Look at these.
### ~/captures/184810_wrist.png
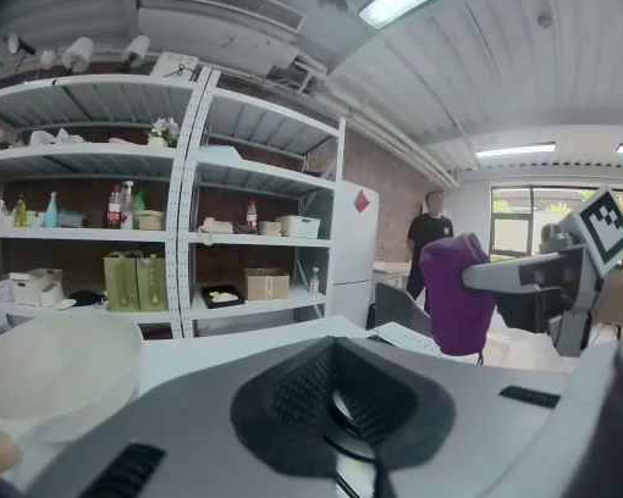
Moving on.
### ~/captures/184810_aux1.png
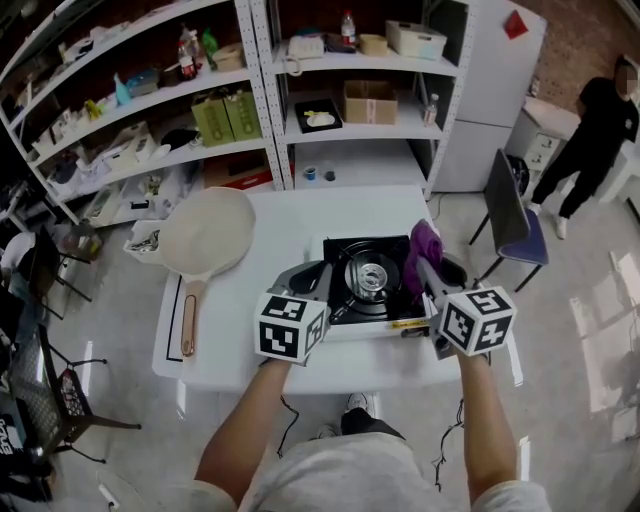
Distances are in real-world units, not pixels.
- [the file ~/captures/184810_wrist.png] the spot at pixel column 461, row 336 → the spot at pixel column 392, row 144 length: 9.5 feet.
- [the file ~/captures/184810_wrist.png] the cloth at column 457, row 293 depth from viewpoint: 0.5 feet.
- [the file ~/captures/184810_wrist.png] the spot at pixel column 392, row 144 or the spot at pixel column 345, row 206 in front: The spot at pixel column 345, row 206.
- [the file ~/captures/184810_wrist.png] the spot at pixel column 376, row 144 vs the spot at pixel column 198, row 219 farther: The spot at pixel column 376, row 144.
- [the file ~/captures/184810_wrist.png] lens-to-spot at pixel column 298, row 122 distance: 3.9 feet.
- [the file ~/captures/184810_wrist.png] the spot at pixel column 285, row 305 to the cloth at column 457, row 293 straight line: 3.7 feet.
